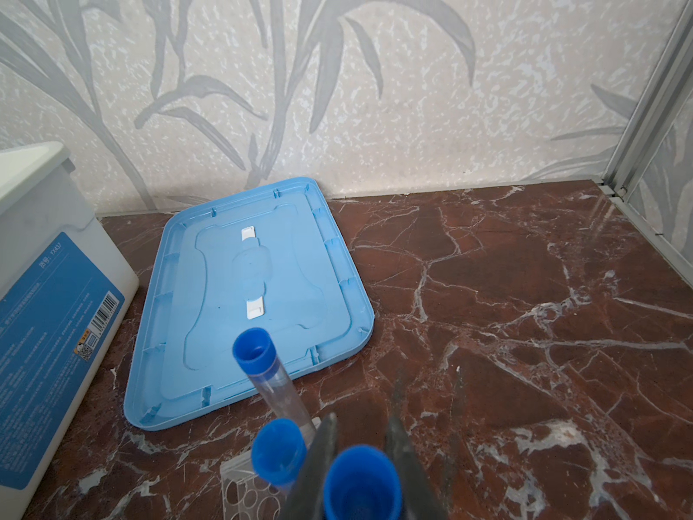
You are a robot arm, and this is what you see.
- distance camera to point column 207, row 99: 445 millimeters.
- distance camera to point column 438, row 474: 216 millimeters.
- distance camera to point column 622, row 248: 332 millimeters.
